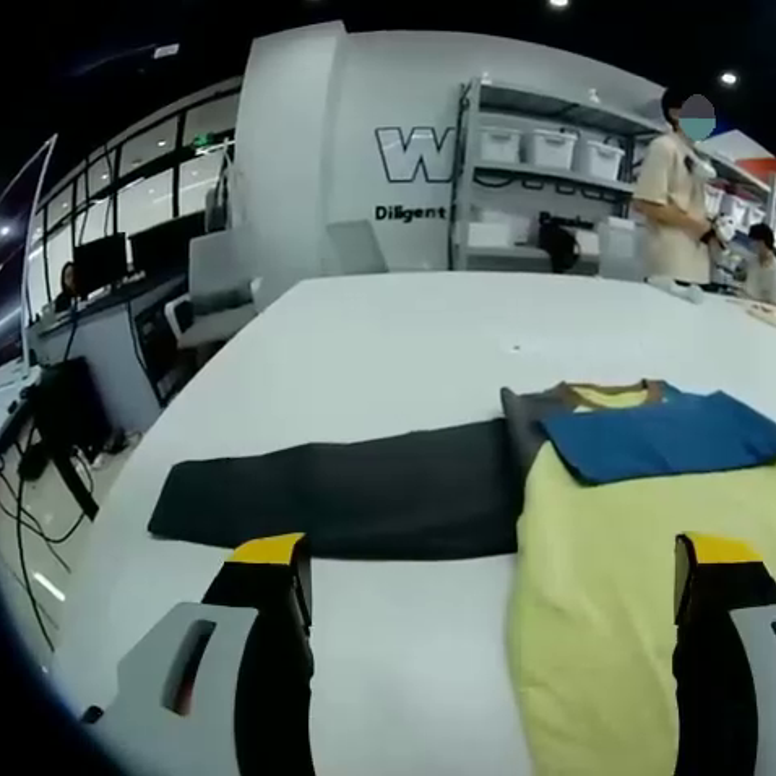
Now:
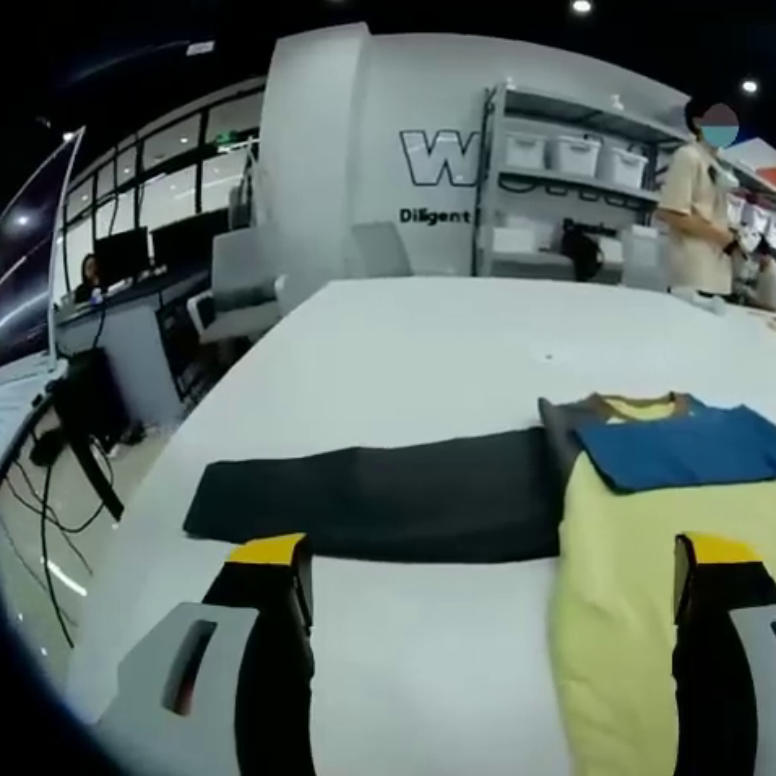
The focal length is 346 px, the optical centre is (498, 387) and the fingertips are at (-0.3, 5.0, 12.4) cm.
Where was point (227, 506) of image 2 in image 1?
[191, 506]
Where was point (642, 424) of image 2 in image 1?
[611, 412]
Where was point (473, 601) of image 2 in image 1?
[429, 599]
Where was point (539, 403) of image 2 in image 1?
[502, 393]
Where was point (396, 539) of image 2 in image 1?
[361, 536]
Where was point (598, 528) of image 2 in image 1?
[560, 522]
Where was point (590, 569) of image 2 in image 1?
[550, 564]
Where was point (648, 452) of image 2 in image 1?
[618, 440]
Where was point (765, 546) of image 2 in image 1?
[755, 540]
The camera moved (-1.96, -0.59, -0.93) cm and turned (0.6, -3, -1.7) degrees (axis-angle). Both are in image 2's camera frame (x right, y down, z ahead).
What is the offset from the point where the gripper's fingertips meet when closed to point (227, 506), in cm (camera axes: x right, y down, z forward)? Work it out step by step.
Match in image 1: (191, 506)
Lens distortion: too large to triangulate
Depth: about 19.9 cm
Right of the camera: about -21.5 cm
Down from the camera: about 9.4 cm
From the fingertips = (right, down, depth) - fingertips = (-21.5, 9.4, 19.9) - (-0.3, 5.0, 12.4) = (-21.2, 4.4, 7.5) cm
Is that point where the fingertips would close? no
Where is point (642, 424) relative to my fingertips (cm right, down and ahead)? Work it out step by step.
Match in image 1: (611, 412)
Lens distortion: too large to triangulate
Depth: about 34.2 cm
Right of the camera: about 15.2 cm
Down from the camera: about 3.9 cm
From the fingertips = (right, down, depth) - fingertips = (15.2, 3.9, 34.2) - (-0.3, 5.0, 12.4) = (15.5, -1.1, 21.8) cm
Is that point where the fingertips would close? no
